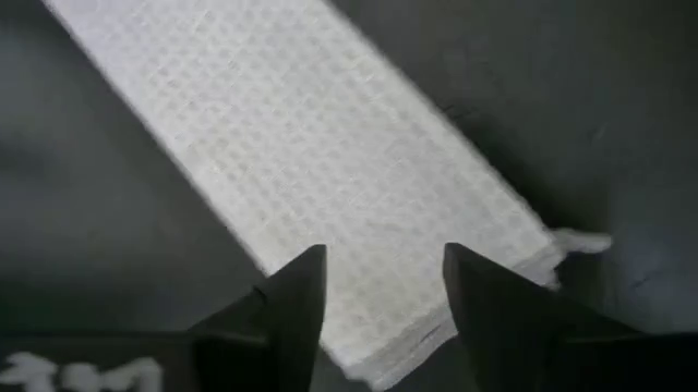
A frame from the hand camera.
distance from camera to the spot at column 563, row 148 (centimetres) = 12.4
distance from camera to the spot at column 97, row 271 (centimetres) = 21.1
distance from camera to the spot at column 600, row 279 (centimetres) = 12.6
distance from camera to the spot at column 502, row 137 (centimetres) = 13.0
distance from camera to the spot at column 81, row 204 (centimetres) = 20.7
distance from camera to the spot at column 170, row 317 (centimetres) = 19.7
